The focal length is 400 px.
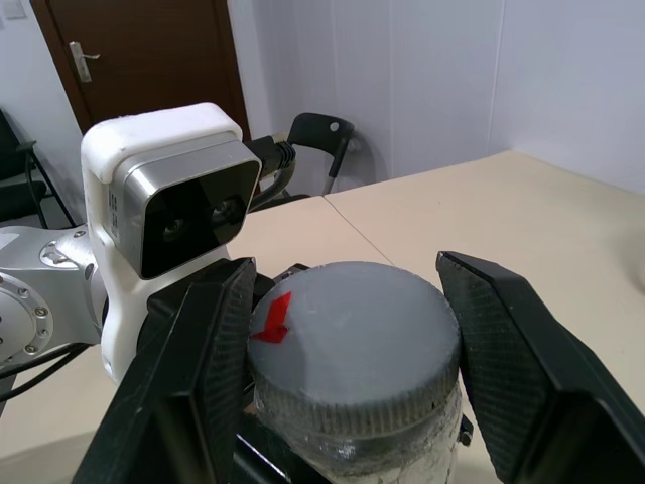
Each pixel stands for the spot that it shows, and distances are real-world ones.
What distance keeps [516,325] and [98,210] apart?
11.1cm

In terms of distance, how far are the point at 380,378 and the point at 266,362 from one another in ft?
0.08

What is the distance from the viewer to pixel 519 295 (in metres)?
0.07

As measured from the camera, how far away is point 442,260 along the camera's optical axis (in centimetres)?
10.2

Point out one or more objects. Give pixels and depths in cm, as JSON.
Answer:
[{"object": "lid", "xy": [352, 348], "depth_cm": 8.2}]

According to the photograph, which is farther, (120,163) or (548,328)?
(120,163)

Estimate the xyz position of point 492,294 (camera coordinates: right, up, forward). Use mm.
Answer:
(32, -10, 72)

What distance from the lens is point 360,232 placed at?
58.0 cm

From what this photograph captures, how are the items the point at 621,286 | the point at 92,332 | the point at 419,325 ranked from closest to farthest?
the point at 419,325, the point at 92,332, the point at 621,286

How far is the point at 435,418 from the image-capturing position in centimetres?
7.8

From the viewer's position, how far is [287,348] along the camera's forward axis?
8.4cm

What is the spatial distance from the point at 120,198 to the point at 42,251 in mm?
116

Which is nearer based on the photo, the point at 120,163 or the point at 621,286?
the point at 120,163

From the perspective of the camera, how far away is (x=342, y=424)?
0.07 metres

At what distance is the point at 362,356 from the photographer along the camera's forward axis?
0.262 ft

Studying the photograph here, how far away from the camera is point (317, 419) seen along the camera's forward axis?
0.241ft

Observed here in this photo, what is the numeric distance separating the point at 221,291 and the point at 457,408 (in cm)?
5.8

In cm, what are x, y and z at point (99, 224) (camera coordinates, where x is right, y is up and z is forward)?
(-6.6, 0.5, 12.0)
